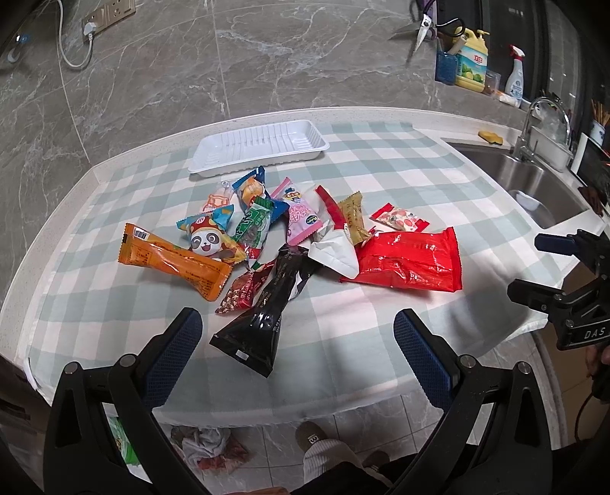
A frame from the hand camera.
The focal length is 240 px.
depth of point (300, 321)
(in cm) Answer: 22.2 cm
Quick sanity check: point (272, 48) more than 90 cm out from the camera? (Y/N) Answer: N
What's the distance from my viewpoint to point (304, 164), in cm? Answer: 43.2 cm
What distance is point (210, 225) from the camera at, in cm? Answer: 25.5 cm
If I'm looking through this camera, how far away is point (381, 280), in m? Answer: 0.229 m
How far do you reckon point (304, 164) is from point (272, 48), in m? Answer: 0.390 m
